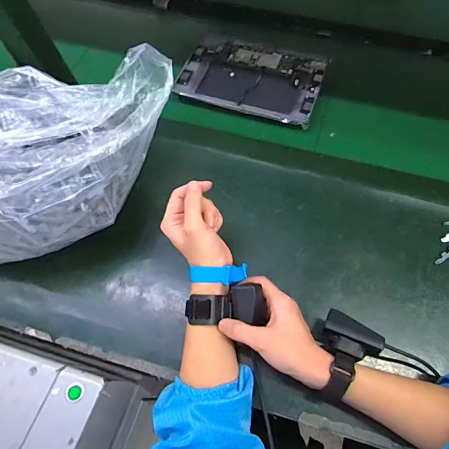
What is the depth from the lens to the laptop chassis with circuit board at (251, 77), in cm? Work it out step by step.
Edge pixels: (186, 60), (319, 93)
Physical span across the line of sight ≈ 25.3 cm
Span in the image = √((319 - 186)² + (93 - 60)²) = 137 px
Focal length ≈ 350 px
Distance from the camera = focal length × physical span / span in the image = 350 × 25.3 / 137 = 64.6 cm
